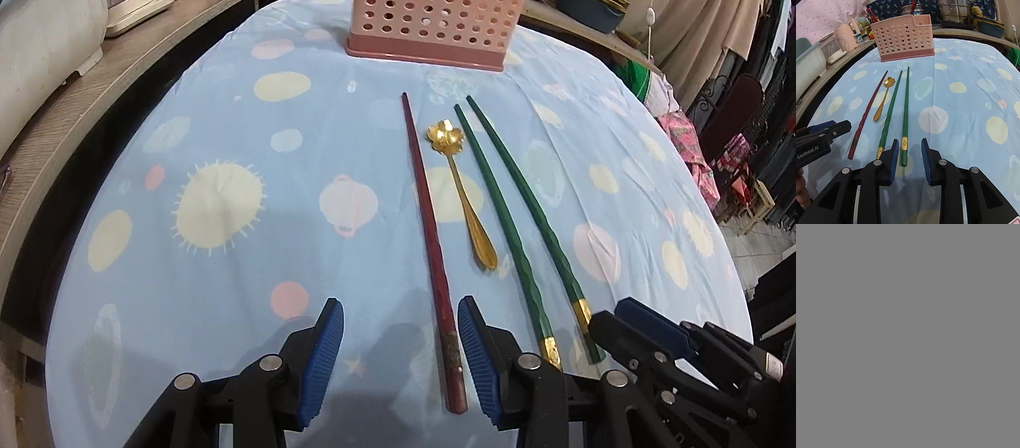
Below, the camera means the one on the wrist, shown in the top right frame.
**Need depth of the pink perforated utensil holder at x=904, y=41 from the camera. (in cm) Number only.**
27.3

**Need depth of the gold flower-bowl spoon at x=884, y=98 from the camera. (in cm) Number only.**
21.2

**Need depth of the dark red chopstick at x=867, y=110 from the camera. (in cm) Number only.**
19.9

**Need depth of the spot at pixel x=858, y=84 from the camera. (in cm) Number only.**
27.9

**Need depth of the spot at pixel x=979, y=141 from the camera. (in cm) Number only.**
11.7

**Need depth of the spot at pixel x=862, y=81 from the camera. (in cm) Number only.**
28.4

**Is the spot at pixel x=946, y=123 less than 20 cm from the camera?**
Yes

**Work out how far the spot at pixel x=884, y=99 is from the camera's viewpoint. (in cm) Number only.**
21.0

